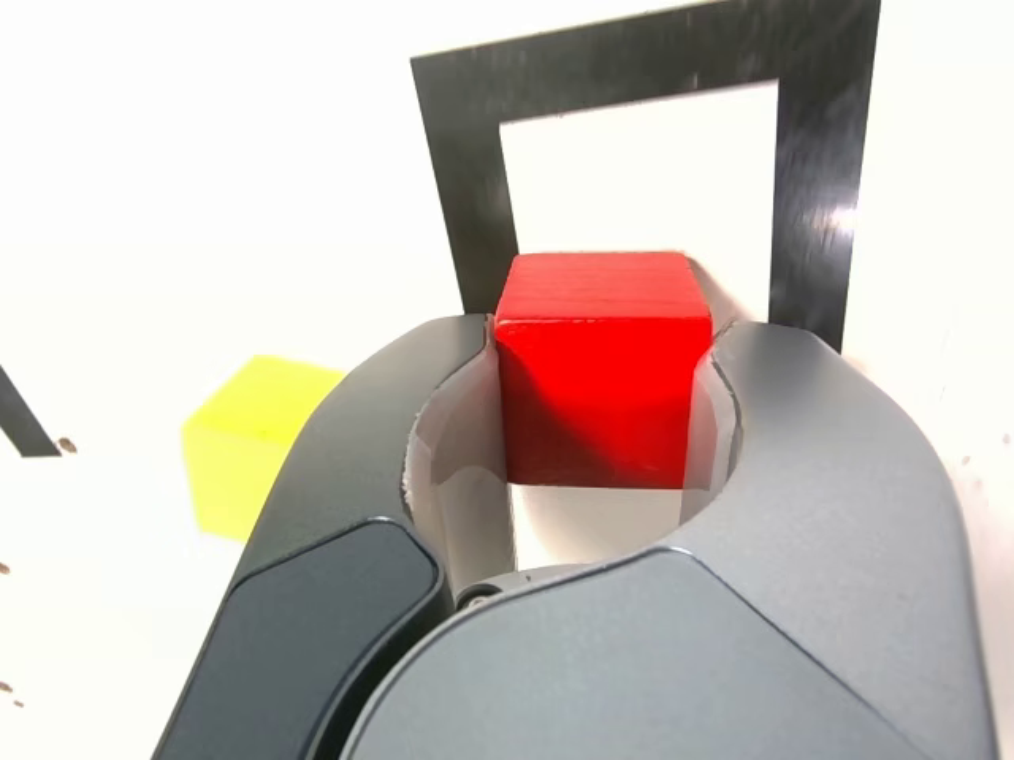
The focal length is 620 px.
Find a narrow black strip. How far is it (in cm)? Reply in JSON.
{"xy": [811, 46], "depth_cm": 12.6}
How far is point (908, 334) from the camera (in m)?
0.153
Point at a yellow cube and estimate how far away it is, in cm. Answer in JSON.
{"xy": [238, 439], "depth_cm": 15.9}
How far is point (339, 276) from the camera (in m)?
0.173
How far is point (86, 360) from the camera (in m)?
0.206
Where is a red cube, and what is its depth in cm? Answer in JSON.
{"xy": [604, 333], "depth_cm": 11.0}
